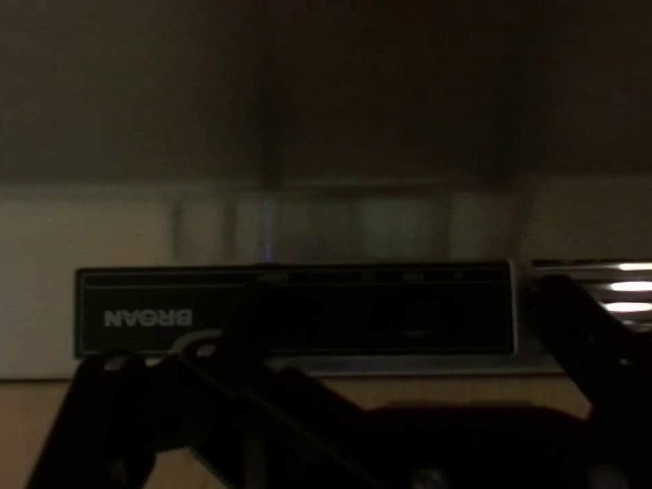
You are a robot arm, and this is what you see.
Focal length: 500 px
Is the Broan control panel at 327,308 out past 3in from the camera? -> Yes
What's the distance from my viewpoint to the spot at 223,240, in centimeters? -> Its depth is about 16.4cm.
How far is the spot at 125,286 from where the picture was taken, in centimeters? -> That's 16.3cm.
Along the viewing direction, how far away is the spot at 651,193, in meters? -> Close to 0.166m.
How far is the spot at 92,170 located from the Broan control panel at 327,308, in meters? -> They're about 0.090m apart.
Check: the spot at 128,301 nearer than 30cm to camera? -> Yes
